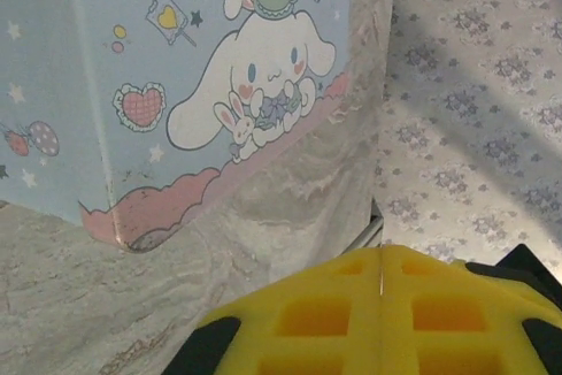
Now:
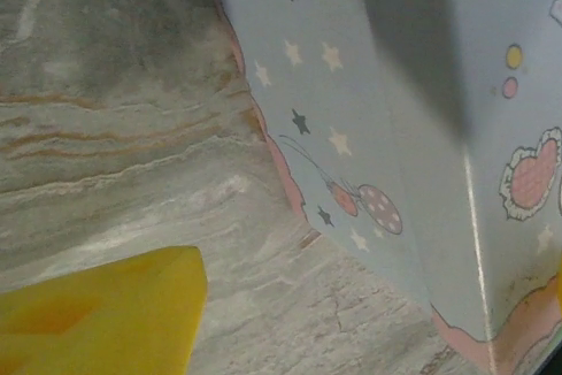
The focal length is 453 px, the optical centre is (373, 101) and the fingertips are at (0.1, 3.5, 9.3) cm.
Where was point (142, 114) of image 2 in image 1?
out of view
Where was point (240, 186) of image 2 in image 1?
out of view
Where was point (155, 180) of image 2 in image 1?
out of view
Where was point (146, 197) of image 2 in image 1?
out of view
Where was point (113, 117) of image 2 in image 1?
out of view
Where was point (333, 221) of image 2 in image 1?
[8, 171]
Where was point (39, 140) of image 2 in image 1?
out of view
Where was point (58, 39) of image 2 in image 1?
out of view
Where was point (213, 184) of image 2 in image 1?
out of view
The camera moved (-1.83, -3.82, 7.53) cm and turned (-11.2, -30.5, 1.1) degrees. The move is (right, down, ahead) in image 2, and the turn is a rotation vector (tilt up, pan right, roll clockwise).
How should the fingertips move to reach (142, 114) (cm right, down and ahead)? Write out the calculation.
In image 1: out of view, so can't triangulate
Depth by eye ≈ 10.2 cm
Right of the camera = (x − centre x) × depth ÷ focal length = (142 − 373) × 10.2 ÷ 453 = -5.2 cm
Down from the camera = (y − centre y) × depth ÷ focal length = (114 − 101) × 10.2 ÷ 453 = 0.3 cm
From the fingertips = (right, down, depth) − fingertips = (-5.2, 0.3, 10.2) − (0.1, 3.5, 9.3) = (-5.3, -3.2, 0.9) cm
Between the fingers? no
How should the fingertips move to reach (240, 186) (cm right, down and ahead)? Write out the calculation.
In image 1: out of view, so can't triangulate
Depth by eye ≈ 12.4 cm
Right of the camera = (x − centre x) × depth ÷ focal length = (240 − 373) × 12.4 ÷ 453 = -3.6 cm
Down from the camera = (y − centre y) × depth ÷ focal length = (186 − 101) × 12.4 ÷ 453 = 2.3 cm
From the fingertips = (right, down, depth) − fingertips = (-3.6, 2.3, 12.4) − (0.1, 3.5, 9.3) = (-3.7, -1.2, 3.1) cm
Between the fingers? no
